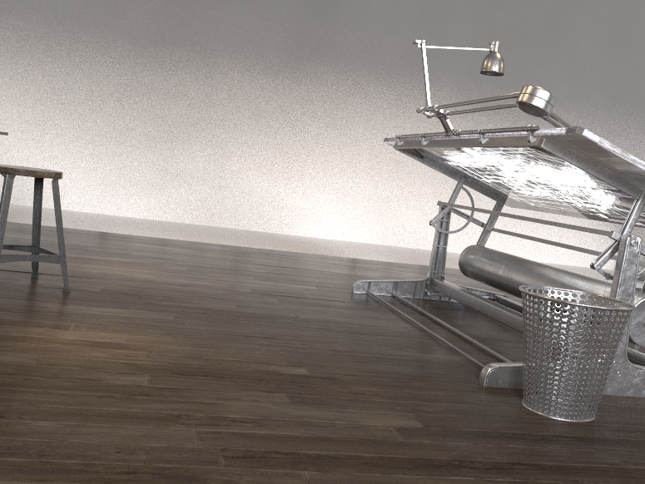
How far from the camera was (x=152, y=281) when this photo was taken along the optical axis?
3750 millimetres

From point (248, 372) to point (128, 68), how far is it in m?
5.32

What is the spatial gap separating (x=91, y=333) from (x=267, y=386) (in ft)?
2.41

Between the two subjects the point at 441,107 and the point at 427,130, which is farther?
the point at 427,130

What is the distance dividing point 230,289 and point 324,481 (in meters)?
2.27

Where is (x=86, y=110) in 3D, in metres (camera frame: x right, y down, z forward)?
(-2.25, -1.26, 6.93)

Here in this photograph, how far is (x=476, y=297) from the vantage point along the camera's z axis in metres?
3.75

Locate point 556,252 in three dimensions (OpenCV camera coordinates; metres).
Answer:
(2.58, 0.11, 8.21)

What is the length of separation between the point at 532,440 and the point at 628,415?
0.58 metres

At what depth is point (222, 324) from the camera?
299 centimetres

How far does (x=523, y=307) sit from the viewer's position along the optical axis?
2472 mm

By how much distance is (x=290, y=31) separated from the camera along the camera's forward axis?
727cm

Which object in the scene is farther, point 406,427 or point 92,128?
point 92,128

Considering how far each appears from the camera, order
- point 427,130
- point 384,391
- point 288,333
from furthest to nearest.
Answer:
point 427,130 > point 288,333 > point 384,391

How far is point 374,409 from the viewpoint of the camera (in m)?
2.16

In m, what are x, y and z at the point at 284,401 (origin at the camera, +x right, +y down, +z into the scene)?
(-0.11, 0.46, 2.12)

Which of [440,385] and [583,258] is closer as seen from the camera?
[440,385]

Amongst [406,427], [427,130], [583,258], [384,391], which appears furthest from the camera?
[583,258]

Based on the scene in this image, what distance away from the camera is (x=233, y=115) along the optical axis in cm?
725

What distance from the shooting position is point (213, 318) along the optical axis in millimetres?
3077

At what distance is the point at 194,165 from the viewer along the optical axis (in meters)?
7.22

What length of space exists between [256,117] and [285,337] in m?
4.70

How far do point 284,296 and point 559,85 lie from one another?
535 cm
